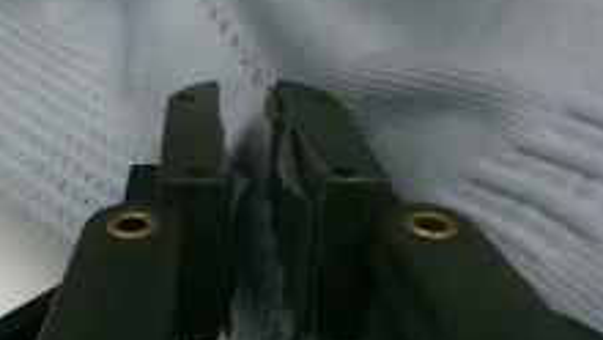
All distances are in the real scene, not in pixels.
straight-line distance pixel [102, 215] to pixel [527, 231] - 61 mm
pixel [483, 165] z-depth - 99 mm
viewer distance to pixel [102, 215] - 72 mm
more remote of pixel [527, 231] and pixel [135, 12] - pixel [135, 12]
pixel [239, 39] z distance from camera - 115 mm
